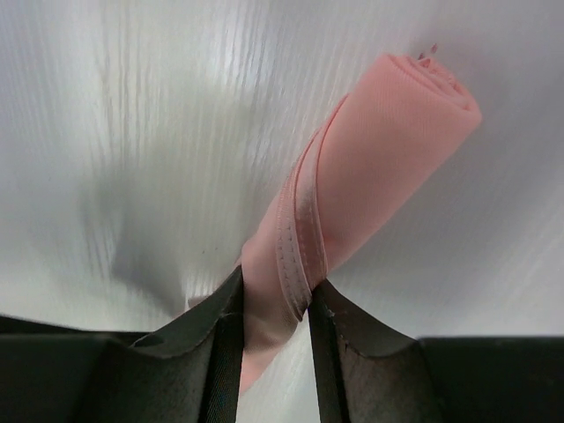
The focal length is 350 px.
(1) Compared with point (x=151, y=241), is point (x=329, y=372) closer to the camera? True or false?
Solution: true
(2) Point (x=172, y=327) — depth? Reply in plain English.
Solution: It's 80 mm away.
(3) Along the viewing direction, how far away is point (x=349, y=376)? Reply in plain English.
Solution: That's 62 mm.
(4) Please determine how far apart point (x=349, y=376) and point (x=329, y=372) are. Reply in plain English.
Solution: Around 27 mm, point to point.
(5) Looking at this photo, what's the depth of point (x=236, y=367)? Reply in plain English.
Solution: Looks like 108 mm.
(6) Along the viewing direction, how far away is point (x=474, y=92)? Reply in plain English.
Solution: Somewhere near 101 mm.
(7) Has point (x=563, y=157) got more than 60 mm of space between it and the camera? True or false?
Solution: true
